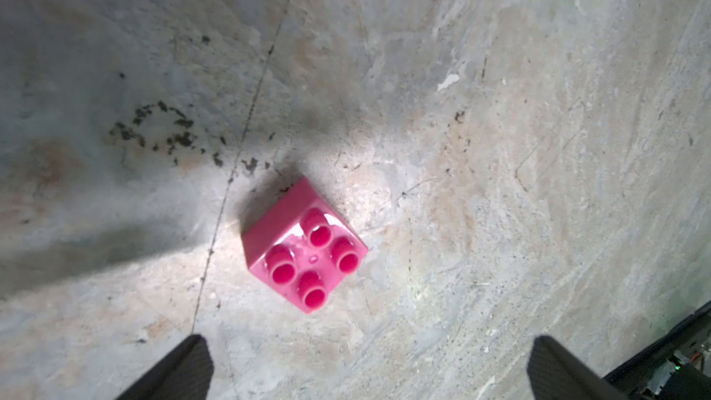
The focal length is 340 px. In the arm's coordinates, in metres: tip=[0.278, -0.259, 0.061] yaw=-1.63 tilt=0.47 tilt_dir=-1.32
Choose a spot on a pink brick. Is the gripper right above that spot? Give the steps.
Pink brick: pixel (303, 247)
Where the gripper would land: (331, 275)
Gap right in the image ~ -0.010 m
Gap up in the image ~ 0.012 m
Image right, in the arm's axes = (cos(yaw), sin(yaw)) = (cos(-1.63), sin(-1.63)) = (-0.059, -0.998)
Image up, in the arm's axes = (-sin(yaw), cos(yaw)) = (0.998, -0.059)
Move = gap right * image right + gap up * image up = -0.010 * (-0.059, -0.998) + 0.012 * (0.998, -0.059) = (0.013, 0.009) m
New position = tip + move = (0.278, -0.259) + (0.013, 0.009) = (0.291, -0.250) m
Length of the move = sqrt(0.013**2 + 0.009**2) = 0.016 m
Lined up (within 0.02 m)? 0.016 < 0.02, so yes
